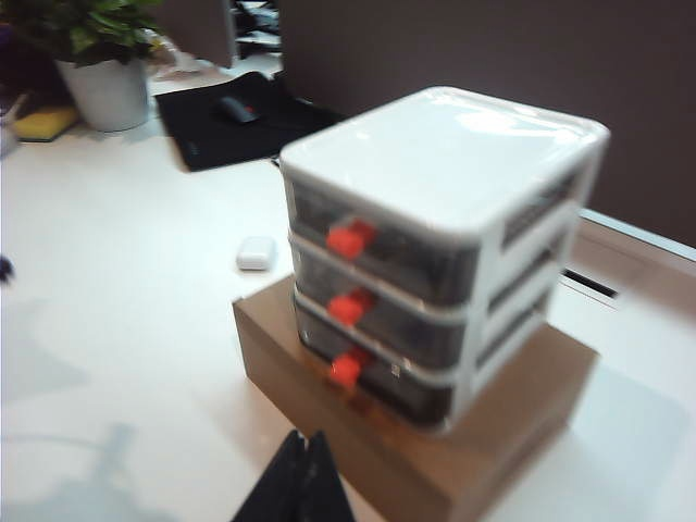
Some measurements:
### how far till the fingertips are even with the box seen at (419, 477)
~12.1 cm

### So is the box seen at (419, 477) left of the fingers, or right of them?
right

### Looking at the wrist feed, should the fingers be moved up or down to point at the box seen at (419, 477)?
down

